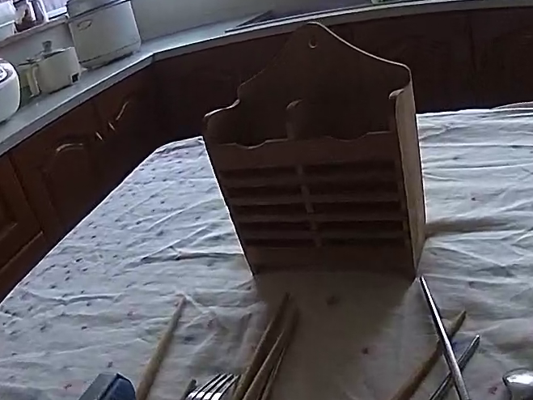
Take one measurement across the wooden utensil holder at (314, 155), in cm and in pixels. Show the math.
Actual size ≈ 19.2 cm
Opposite edges: (314, 23), (314, 269)
Apparent size = 269 − 23 = 246 px
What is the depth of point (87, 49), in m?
1.61
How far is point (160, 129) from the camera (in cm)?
164.5
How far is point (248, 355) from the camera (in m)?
0.33
